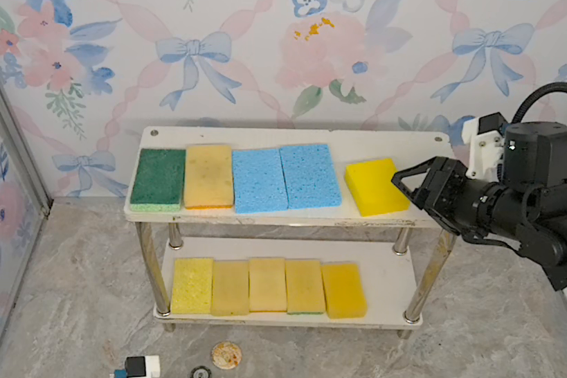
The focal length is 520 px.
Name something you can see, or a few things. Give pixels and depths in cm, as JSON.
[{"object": "pale yellow sponge under stack", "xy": [208, 183], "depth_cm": 74.4}, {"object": "bright yellow cellulose sponge", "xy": [193, 291], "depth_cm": 97.6}, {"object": "yellow green-backed sponge", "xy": [303, 277], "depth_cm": 98.9}, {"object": "pale yellow centre sponge", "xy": [230, 280], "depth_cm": 99.1}, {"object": "yellow orange-backed sponge", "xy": [267, 295], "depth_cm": 96.3}, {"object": "green scouring sponge", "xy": [159, 177], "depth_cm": 74.9}]
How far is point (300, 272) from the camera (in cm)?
99.1
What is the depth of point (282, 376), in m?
0.956
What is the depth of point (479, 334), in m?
1.014
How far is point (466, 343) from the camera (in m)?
1.002
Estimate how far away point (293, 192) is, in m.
0.739
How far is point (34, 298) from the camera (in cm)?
106.2
